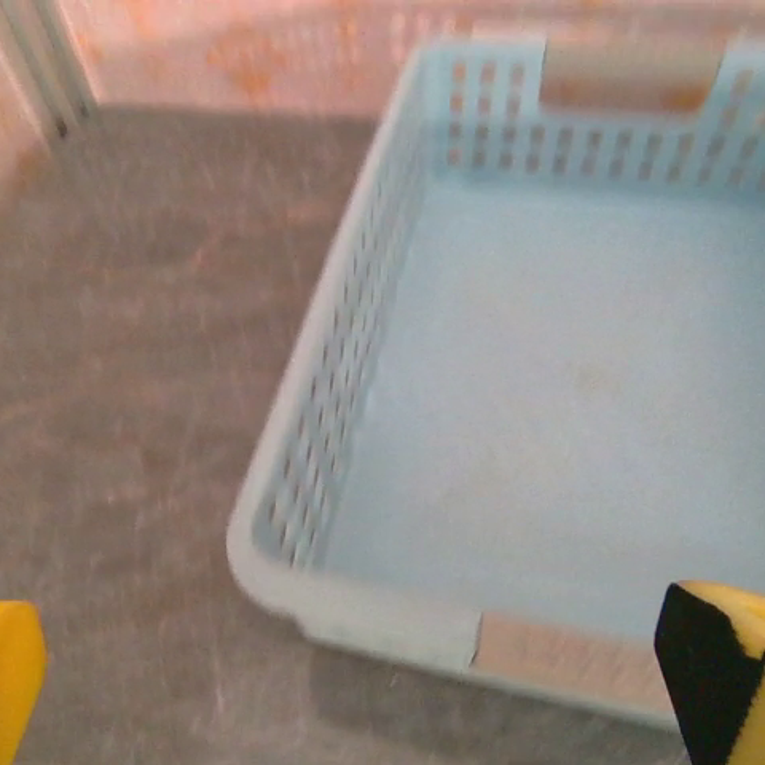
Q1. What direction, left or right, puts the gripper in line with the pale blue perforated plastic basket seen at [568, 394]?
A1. The side of the gripper that the pale blue perforated plastic basket is on is the right.

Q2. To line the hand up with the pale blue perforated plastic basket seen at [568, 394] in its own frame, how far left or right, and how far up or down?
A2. The sideways and vertical offset from the gripper's axis to the pale blue perforated plastic basket seen at [568, 394] is 96 millimeters right and 52 millimeters down.

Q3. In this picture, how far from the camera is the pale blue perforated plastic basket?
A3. The pale blue perforated plastic basket is at a depth of 275 millimeters.

